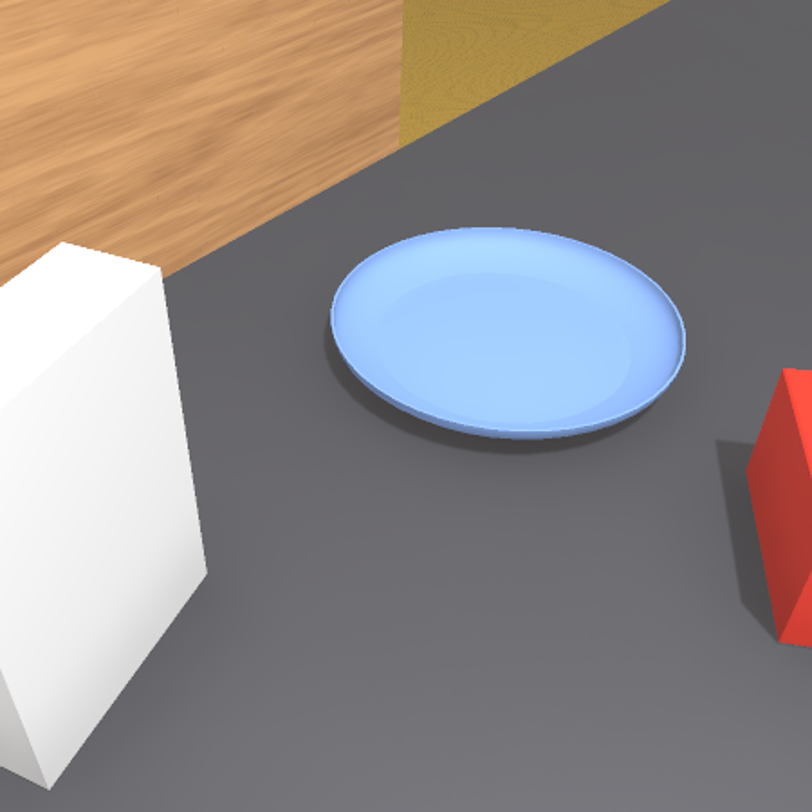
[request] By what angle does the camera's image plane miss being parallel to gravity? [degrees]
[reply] 40
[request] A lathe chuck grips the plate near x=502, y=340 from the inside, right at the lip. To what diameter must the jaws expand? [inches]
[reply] 5.7
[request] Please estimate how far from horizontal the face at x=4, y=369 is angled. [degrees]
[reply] 0
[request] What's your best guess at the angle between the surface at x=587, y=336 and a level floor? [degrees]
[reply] 0
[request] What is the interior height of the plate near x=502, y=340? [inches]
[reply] 0.5
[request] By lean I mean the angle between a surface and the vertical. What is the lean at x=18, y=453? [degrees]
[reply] 0
